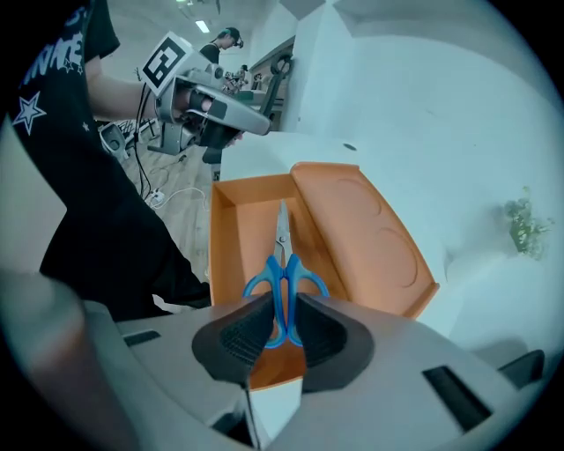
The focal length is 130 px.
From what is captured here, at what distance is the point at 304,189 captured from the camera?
178 mm

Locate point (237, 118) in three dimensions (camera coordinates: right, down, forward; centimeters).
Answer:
(-5.0, -11.9, 11.9)

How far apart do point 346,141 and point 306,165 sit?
55.9 centimetres

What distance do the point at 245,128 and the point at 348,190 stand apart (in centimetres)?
16.4

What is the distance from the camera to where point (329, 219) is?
0.514ft

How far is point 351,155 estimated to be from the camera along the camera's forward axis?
470 millimetres

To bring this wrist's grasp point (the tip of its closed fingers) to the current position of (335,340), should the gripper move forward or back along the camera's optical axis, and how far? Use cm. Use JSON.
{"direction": "back", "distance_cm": 4.3}

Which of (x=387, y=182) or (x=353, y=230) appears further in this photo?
(x=387, y=182)

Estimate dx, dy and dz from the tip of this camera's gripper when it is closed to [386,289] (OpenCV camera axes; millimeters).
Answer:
(123, 18, 11)

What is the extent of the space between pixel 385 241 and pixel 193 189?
153.2cm

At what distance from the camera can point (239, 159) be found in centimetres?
32.2

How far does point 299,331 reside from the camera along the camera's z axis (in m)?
0.10

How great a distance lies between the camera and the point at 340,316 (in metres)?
0.07

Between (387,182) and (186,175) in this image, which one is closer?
(387,182)

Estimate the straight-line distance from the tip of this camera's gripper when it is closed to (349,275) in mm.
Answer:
80

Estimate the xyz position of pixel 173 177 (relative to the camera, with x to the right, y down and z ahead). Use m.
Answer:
(-1.299, -0.580, 1.267)

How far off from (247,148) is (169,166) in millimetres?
1814

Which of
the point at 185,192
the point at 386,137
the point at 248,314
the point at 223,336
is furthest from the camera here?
the point at 185,192

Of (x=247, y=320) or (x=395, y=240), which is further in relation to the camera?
(x=395, y=240)

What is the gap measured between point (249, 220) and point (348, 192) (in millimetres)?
162

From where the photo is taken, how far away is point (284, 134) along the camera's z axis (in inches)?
17.94

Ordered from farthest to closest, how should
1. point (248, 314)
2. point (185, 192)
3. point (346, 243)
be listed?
point (185, 192) > point (346, 243) > point (248, 314)

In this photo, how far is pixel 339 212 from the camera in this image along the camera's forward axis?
163 mm

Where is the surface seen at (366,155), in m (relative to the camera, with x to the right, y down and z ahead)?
(0.383, -0.324, 0.508)

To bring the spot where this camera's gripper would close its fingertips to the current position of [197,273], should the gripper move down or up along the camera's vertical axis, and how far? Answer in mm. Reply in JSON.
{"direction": "down", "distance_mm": 282}

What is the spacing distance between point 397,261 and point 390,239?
31 mm

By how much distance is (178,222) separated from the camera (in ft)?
3.25
